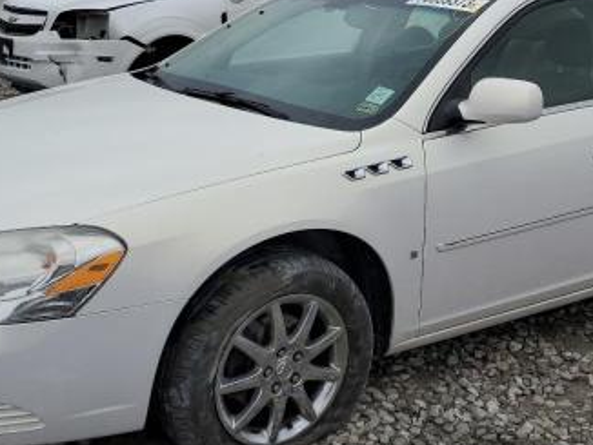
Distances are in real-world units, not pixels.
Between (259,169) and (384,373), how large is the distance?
3.92ft

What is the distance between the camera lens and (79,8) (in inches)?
300

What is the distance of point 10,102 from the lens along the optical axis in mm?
3975

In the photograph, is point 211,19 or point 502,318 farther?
point 211,19

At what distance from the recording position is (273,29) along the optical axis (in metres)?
4.18

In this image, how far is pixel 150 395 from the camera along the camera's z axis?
2.86 m

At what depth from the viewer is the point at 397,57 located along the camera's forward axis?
356 centimetres

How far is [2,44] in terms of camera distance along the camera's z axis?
817 cm

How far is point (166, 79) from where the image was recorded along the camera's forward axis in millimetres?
4057

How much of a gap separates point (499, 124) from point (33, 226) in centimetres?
161

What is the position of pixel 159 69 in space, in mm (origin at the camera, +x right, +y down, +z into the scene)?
(-603, -673, 4228)

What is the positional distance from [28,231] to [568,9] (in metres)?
2.36

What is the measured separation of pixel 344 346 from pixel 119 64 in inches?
181

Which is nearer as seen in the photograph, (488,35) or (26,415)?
(26,415)

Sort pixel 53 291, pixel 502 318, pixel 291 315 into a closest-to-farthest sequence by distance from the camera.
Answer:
pixel 53 291, pixel 291 315, pixel 502 318

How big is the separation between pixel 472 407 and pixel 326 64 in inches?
56.4

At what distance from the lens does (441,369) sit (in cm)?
383

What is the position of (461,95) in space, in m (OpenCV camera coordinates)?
(0.59, -0.46, 3.41)

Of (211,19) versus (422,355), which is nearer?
(422,355)

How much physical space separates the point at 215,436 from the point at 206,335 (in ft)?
1.15

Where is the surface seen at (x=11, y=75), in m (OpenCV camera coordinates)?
(-2.36, -1.22, 8.03)

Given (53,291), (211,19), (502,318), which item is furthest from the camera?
(211,19)

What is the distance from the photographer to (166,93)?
3.83 m
